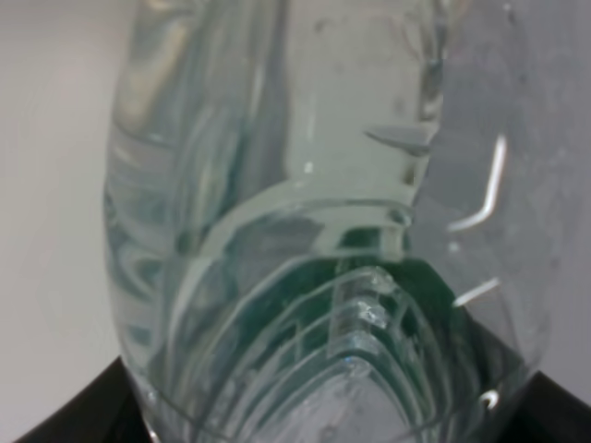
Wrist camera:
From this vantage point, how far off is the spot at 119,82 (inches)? That's 9.3 inches.
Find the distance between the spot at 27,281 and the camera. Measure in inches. Approximately 9.4 inches.
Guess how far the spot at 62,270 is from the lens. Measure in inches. I'd say 10.0 inches.
